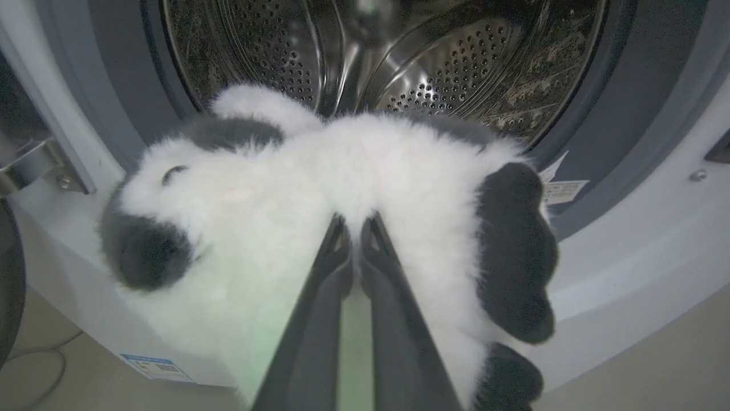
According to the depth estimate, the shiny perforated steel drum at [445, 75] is 50.0 cm from the camera.
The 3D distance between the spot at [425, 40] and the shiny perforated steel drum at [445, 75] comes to 7.2 cm.
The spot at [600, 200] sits 17.3 cm from the camera.
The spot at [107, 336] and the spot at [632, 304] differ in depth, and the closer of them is the spot at [632, 304].
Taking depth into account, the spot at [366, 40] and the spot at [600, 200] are 42.2 cm apart.
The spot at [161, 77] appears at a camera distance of 19.6 cm.
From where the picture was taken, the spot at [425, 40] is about 46.4 cm away.
